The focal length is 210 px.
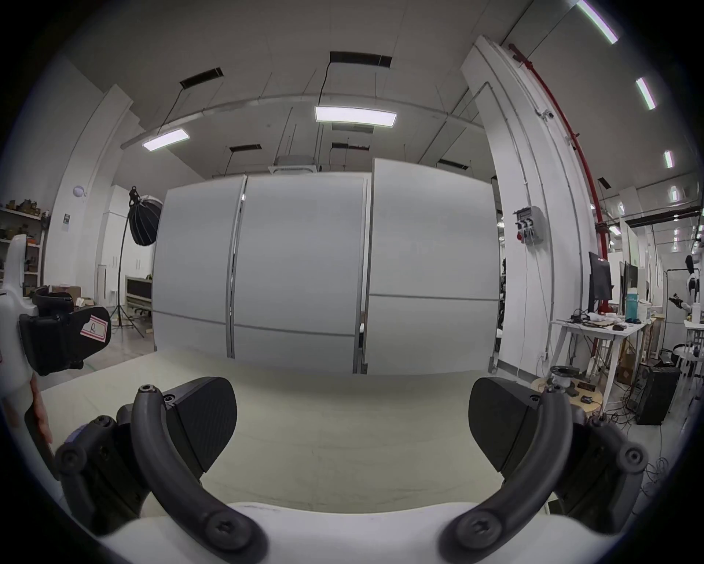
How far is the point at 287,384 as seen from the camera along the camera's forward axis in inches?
35.51

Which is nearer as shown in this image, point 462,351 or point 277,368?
point 277,368

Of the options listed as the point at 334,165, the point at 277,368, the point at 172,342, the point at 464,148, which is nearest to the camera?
the point at 277,368

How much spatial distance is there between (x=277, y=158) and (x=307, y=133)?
197.7 cm

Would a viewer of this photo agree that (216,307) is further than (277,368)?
Yes

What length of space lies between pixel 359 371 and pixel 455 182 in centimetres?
178.4

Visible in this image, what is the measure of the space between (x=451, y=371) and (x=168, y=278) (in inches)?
105.54

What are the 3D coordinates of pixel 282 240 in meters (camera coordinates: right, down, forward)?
(-0.532, -0.321, 1.526)

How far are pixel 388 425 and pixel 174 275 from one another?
2.047m

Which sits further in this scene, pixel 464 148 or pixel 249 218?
pixel 464 148

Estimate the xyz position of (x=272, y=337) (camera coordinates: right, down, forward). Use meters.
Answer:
(-0.609, 0.426, 1.496)

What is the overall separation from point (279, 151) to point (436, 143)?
17.212 feet

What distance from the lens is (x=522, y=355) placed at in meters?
1.720

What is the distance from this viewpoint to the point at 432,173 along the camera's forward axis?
156.0cm

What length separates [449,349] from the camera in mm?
1511

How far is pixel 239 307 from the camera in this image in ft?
4.905

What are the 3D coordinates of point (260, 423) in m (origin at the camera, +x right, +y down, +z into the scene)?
(-0.312, 0.478, 0.562)

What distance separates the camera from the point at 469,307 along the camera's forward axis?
1527 mm

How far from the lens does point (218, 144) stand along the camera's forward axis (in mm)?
5160

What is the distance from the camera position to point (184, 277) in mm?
1480

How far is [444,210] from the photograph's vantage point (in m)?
1.548

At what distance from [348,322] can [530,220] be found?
2160 mm

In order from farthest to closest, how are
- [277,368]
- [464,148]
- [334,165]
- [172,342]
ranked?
[334,165] > [464,148] > [172,342] > [277,368]
